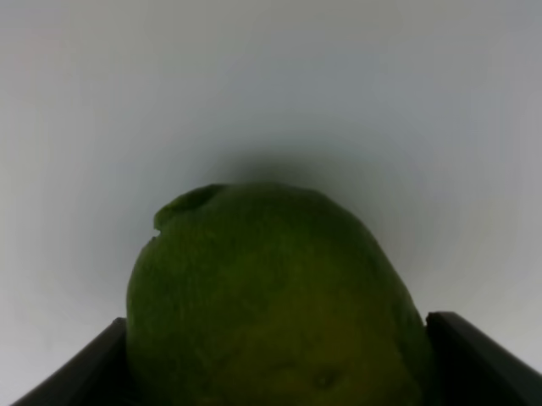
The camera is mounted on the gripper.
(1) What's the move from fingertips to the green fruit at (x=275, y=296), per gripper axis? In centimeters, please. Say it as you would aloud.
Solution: Zero centimetres to the left, three centimetres up, three centimetres back.
